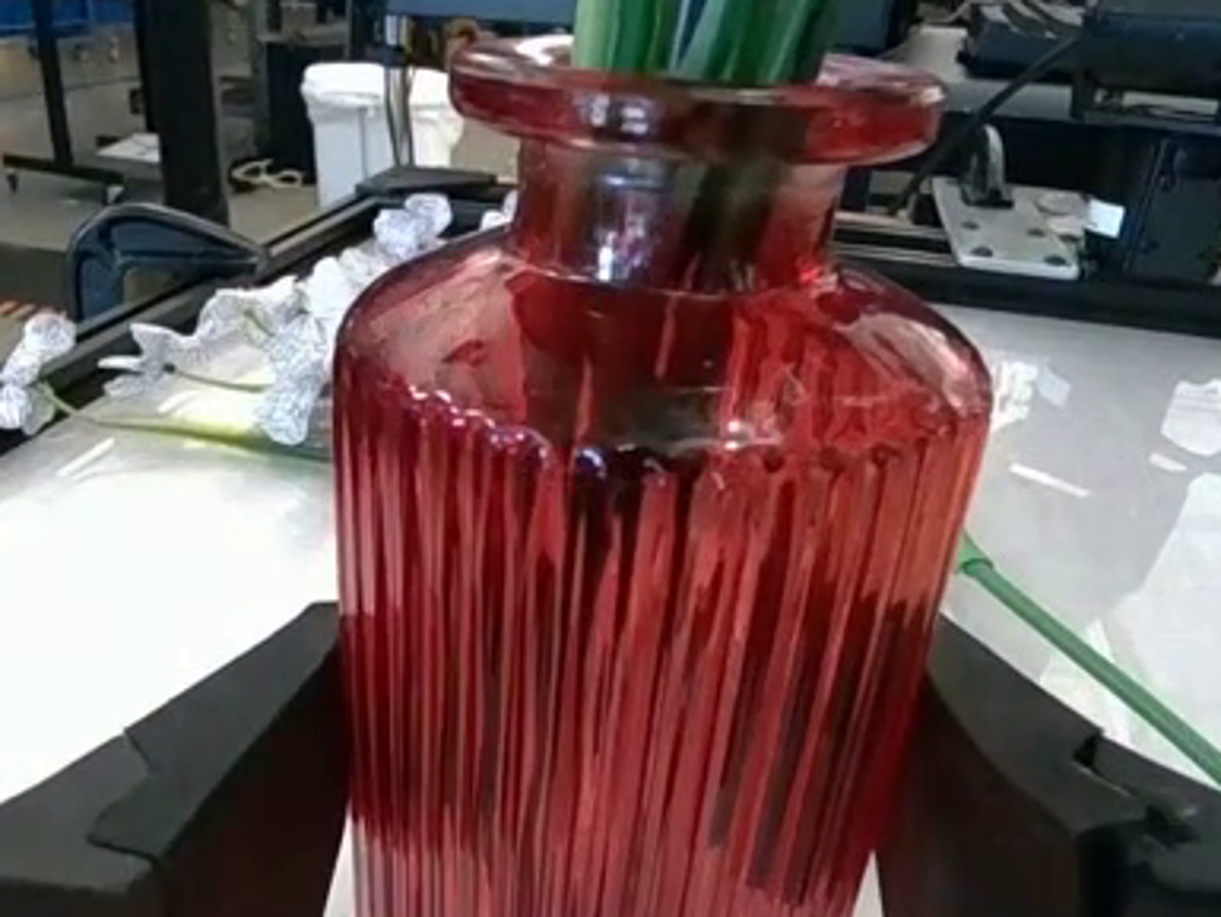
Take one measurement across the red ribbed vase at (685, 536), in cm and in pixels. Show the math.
Actual size ≈ 4.8 cm
Opposite edges: (337, 536), (959, 536)
Apparent size = 959 - 337 = 622 px
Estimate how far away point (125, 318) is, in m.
0.363
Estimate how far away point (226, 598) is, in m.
0.242
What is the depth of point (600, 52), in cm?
7.0
